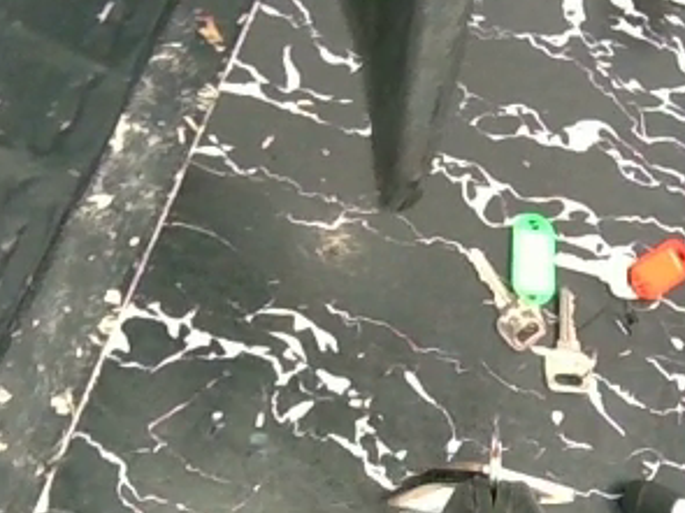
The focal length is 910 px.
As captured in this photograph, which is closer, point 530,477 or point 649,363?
point 530,477

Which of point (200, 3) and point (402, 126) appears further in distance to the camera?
point (200, 3)

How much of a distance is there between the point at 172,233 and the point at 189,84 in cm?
7.1

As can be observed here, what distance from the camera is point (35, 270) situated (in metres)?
0.37

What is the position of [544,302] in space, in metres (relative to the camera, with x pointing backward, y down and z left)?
(-0.440, 0.022, -0.099)

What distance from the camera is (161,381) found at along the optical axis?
1.202 feet

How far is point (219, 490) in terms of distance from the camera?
35.7 cm

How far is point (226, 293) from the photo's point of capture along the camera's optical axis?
0.39m

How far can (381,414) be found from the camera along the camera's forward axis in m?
0.39

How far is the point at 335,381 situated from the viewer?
1.277ft

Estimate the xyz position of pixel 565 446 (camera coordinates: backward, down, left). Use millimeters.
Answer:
(-415, 89, -105)

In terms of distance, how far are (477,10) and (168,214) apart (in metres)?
0.20

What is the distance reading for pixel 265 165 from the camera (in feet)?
1.36

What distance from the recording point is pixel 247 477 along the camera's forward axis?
363mm

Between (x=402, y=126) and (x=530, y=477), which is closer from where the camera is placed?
(x=402, y=126)

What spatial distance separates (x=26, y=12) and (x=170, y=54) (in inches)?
2.21

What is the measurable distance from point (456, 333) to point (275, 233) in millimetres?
92
